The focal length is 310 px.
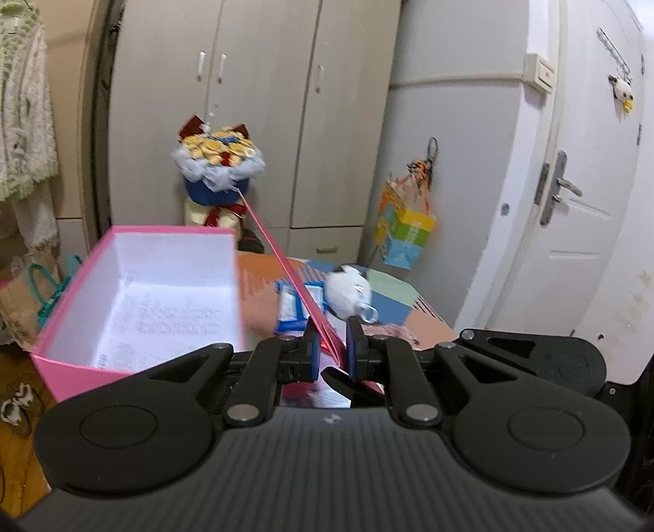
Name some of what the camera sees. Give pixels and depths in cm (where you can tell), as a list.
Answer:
- open pink box (135, 295): 41.9 cm
- white door (572, 184): 70.8 cm
- blue packet (292, 305)
- thin pink lid (285, 262)
- white plush toy (350, 293): 45.7 cm
- blue wrap (218, 167): 74.5 cm

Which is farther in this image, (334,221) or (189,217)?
(334,221)

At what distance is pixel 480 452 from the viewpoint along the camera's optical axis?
0.044 meters

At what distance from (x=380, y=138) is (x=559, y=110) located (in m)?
0.788

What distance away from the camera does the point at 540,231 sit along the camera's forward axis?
743mm

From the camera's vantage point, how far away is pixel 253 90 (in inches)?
36.49

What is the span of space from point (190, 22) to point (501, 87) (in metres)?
0.981

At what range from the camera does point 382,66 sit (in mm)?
1062

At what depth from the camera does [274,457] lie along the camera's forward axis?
0.046m

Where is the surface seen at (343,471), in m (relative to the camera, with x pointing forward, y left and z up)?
(0.044, -0.002, -0.039)

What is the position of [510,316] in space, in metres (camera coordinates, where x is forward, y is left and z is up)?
(0.875, -0.604, -0.213)

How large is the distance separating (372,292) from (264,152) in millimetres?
714

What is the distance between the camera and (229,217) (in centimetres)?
89.1

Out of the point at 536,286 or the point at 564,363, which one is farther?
the point at 536,286

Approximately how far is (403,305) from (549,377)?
0.451 m

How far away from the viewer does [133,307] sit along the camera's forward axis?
394 millimetres

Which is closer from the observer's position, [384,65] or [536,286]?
[536,286]

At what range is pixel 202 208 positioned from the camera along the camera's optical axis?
2.785 feet
